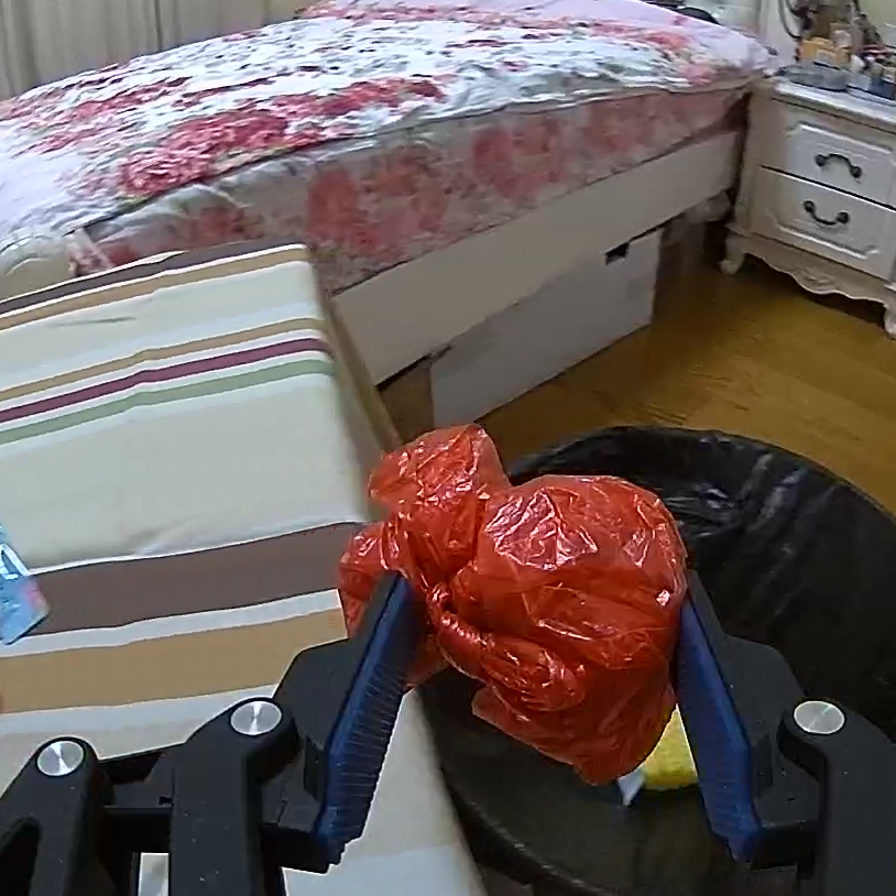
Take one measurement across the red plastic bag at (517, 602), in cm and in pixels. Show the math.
Actual size ≈ 4.0 cm
Edge pixels: (475, 678), (588, 476)
Apparent size = √((588 − 475)² + (678 − 476)²) = 231 px
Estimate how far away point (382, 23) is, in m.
1.702
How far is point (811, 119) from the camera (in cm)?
145.6
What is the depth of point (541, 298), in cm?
124.4
